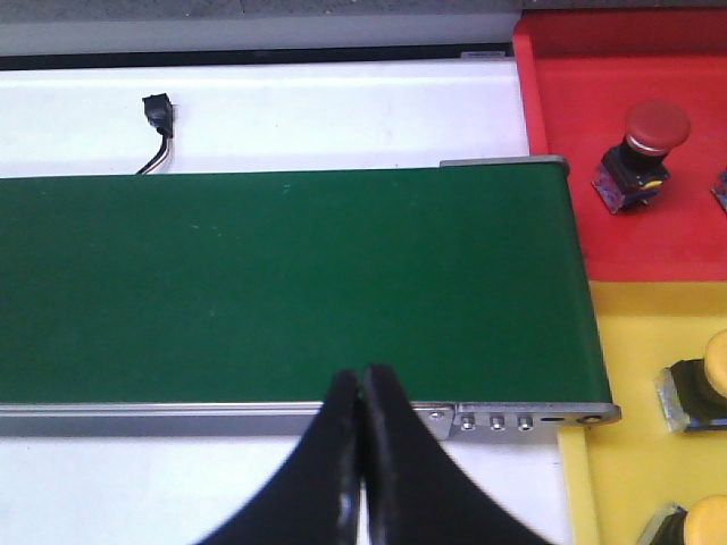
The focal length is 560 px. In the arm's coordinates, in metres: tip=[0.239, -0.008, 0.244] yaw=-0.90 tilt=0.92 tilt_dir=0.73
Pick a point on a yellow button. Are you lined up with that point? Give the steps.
Yellow button: at (716, 357)
Where the gripper would land if lowered straight down: (405, 522)
Gap right in the image ≈ 0.154 m
Gap up in the image ≈ 0.069 m
Image right, in the arm's axes = (cos(yaw), sin(yaw)) = (cos(-0.90), sin(-0.90)) = (0.622, -0.783)
Image up, in the arm's axes = (-sin(yaw), cos(yaw)) = (0.783, 0.622)
Move = gap right × image right + gap up × image up = 0.154 × (0.622, -0.783) + 0.069 × (0.783, 0.622) = (0.150, -0.078) m
Target = tip + move = (0.239, -0.008) + (0.150, -0.078) = (0.389, -0.086) m
Length of the move = √(0.150² + (-0.078)²) = 0.169 m
Lined up (within 0.02 m)? 0.169 ≥ 0.02, so no
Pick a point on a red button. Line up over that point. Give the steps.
Red button: at (657, 124)
Where the gripper would land if lowered straight down: (405, 522)
Gap right in the image ≈ 0.165 m
Gap up in the image ≈ 0.216 m
Image right, in the arm's axes = (cos(yaw), sin(yaw)) = (cos(-0.90), sin(-0.90)) = (0.622, -0.783)
Image up, in the arm's axes = (-sin(yaw), cos(yaw)) = (0.783, 0.622)
Move = gap right × image right + gap up × image up = 0.165 × (0.622, -0.783) + 0.216 × (0.783, 0.622) = (0.272, 0.005) m
Target = tip + move = (0.239, -0.008) + (0.272, 0.005) = (0.511, -0.003) m
Length of the move = √(0.272² + 0.005²) = 0.272 m
Lined up already (within 0.02 m)? 0.272 ≥ 0.02, so no
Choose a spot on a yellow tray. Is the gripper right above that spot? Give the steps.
Yellow tray: at (627, 468)
Where the gripper would land if lowered straight down: (405, 522)
Gap right in the image ≈ 0.125 m
Gap up in the image ≈ 0.034 m
Image right, in the arm's axes = (cos(yaw), sin(yaw)) = (cos(-0.90), sin(-0.90)) = (0.622, -0.783)
Image up, in the arm's axes = (-sin(yaw), cos(yaw)) = (0.783, 0.622)
Move = gap right × image right + gap up × image up = 0.125 × (0.622, -0.783) + 0.034 × (0.783, 0.622) = (0.104, -0.077) m
Target = tip + move = (0.239, -0.008) + (0.104, -0.077) = (0.343, -0.085) m
Length of the move = √(0.104² + (-0.077)²) = 0.129 m
Lined up (within 0.02 m)? 0.129 ≥ 0.02, so no
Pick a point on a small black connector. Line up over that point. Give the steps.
Small black connector: at (157, 107)
Where the gripper would land if lowered straight down: (405, 522)
Gap right in the image ≈ -0.189 m
Gap up in the image ≈ 0.323 m
Image right, in the arm's axes = (cos(yaw), sin(yaw)) = (cos(-0.90), sin(-0.90)) = (0.622, -0.783)
Image up, in the arm's axes = (-sin(yaw), cos(yaw)) = (0.783, 0.622)
Move = gap right × image right + gap up × image up = -0.189 × (0.622, -0.783) + 0.323 × (0.783, 0.622) = (0.135, 0.349) m
Target = tip + move = (0.239, -0.008) + (0.135, 0.349) = (0.374, 0.341) m
Length of the move = √(0.135² + 0.349²) = 0.374 m
Lined up already (within 0.02 m)? 0.374 ≥ 0.02, so no
